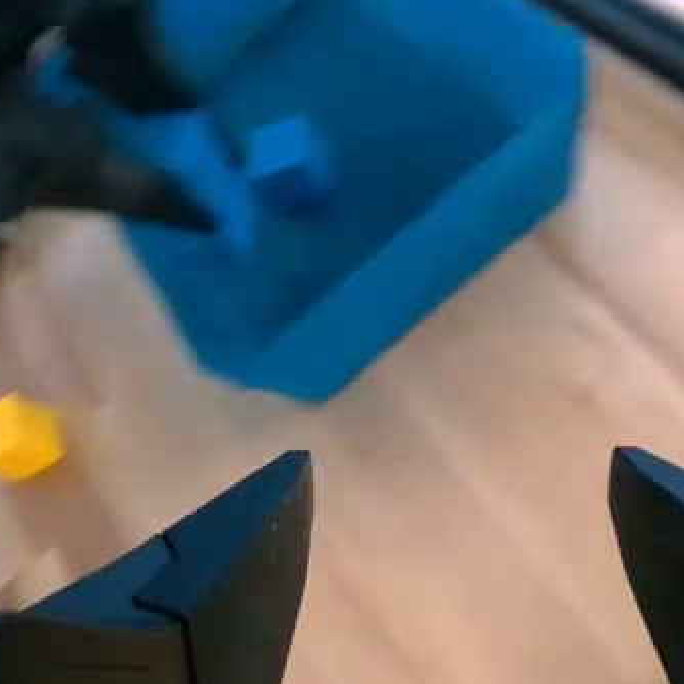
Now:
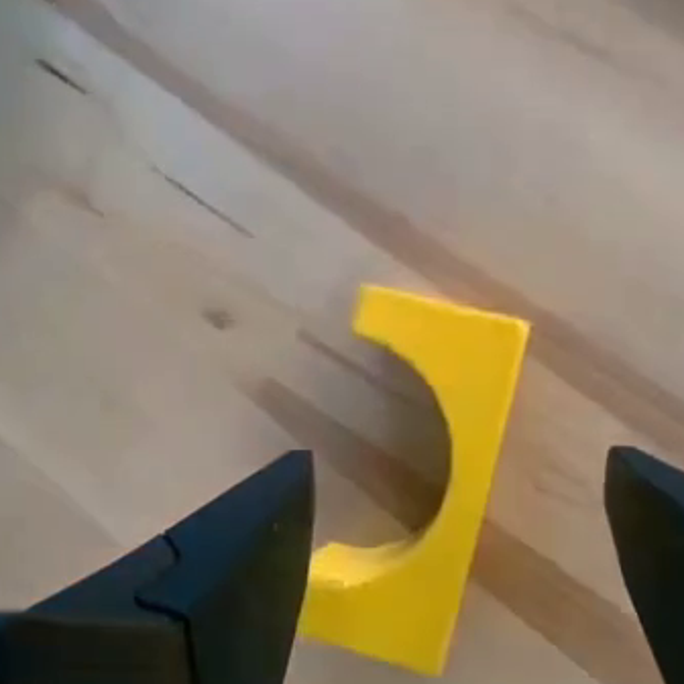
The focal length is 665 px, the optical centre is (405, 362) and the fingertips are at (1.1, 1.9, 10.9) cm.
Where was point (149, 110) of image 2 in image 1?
[639, 362]
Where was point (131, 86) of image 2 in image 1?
[629, 346]
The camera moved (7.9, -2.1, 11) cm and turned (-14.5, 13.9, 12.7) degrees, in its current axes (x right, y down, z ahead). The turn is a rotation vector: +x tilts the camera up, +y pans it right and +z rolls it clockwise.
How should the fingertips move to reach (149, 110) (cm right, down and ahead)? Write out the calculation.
Same point in image 1: (639, 362)
Lens distortion: small
With the camera's turn undone = (639, 362) rotated by (14.5, -13.9, -12.7) degrees = (451, 161)
Shift in x = 451 - 149 = 302 px
Pixels from centre = 451 - 405 = 46 px
Depth = (focal length * move right - pixels from centre * move ahead) / shift = (665 * 7.9 - 46 * 11) / 302 = (5253.5 - 506) / 302 = 4747.5 / 302 = 15.7 cm
Right of the camera = (x - centre x) * depth / focal length = (149 - 405) * 15.7 / 665 = -6.0 cm
Down from the camera = (y - centre y) * depth / focal length = (110 - 362) * 15.7 / 665 = -5.9 cm
Offset = (right, down, depth) - fingertips = (-6.0, -5.9, 15.7) - (1.1, 1.9, 10.9) = (-7.1, -7.8, 4.8) cm
Between the fingers? no
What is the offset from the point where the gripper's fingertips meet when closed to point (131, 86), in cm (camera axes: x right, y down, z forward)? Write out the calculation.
Same point in image 1: (629, 346)
Lens distortion: small
With the camera's turn undone = (629, 346) rotated by (14.5, -13.9, -12.7) degrees = (439, 147)
Shift in x = 439 - 131 = 308 px
Pixels from centre = 439 - 405 = 34 px
Depth = (focal length * move right - pixels from centre * move ahead) / shift = (665 * 7.9 - 34 * 11) / 308 = (5253.5 - 374) / 308 = 4879.5 / 308 = 15.8 cm
Right of the camera = (x - centre x) * depth / focal length = (131 - 405) * 15.8 / 665 = -6.5 cm
Down from the camera = (y - centre y) * depth / focal length = (86 - 362) * 15.8 / 665 = -6.6 cm
Offset = (right, down, depth) - fingertips = (-6.5, -6.6, 15.8) - (1.1, 1.9, 10.9) = (-7.6, -8.5, 4.9) cm
Between the fingers? no
